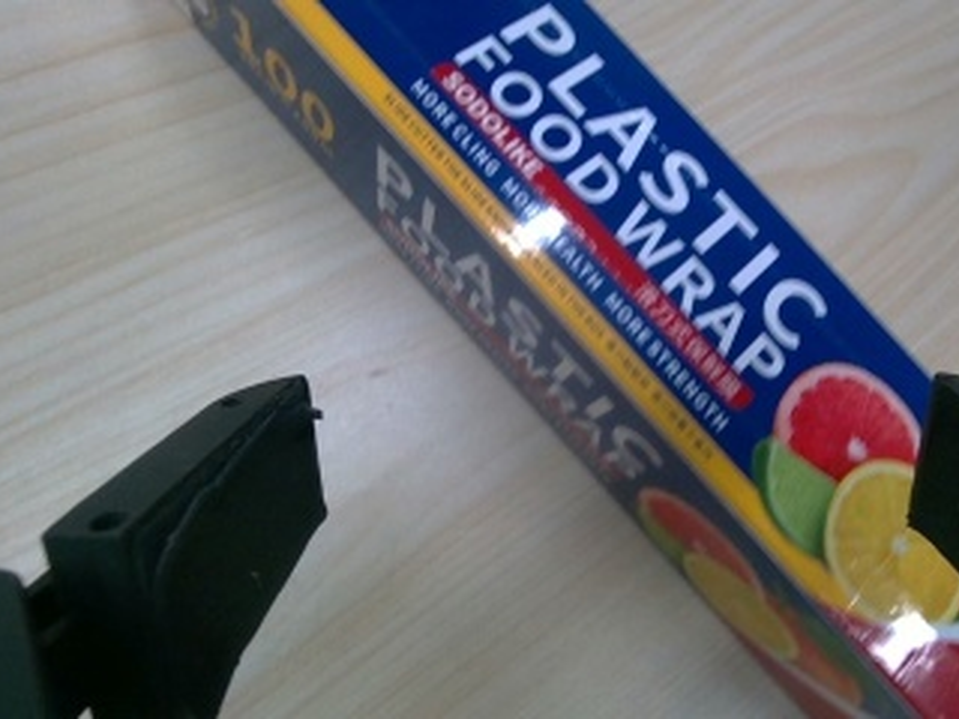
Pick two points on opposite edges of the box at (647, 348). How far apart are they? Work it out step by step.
Actual size ≈ 6.6 cm
Endpoints: (557, 429), (788, 224)
Size in pixels = √((788 - 557)² + (429 - 224)²) = 309 px
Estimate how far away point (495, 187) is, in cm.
11.6
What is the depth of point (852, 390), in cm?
12.1
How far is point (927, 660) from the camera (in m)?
0.113
